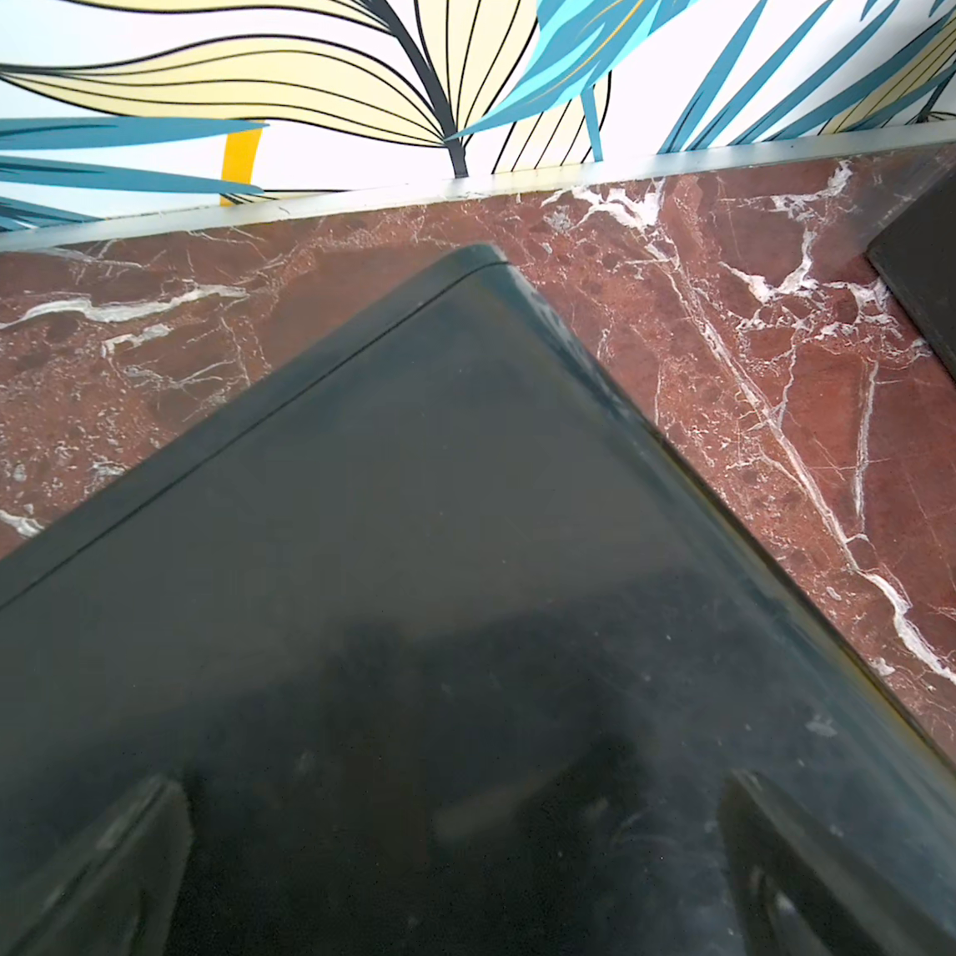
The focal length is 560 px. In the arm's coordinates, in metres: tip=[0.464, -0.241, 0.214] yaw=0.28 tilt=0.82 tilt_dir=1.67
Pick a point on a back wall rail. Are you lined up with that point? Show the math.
Back wall rail: at (259, 208)
Going straight down, the gripper lands at: (440, 785)
Error right in the image ~ -0.085 m
Error up in the image ~ 0.289 m
Image right, in the arm's axes = (cos(yaw), sin(yaw)) = (cos(0.28), sin(0.28)) = (0.961, 0.276)
Image up, in the arm's axes = (-sin(yaw), cos(yaw)) = (-0.276, 0.961)
Move = error right * image right + error up * image up = -0.085 * (0.961, 0.276) + 0.289 * (-0.276, 0.961) = (-0.161, 0.254) m
Target = tip + move = (0.464, -0.241) + (-0.161, 0.254) = (0.303, 0.013) m
Length of the move = sqrt((-0.161)**2 + 0.254**2) = 0.301 m
Lined up (within 0.02 m)? 0.301 >= 0.02, so no
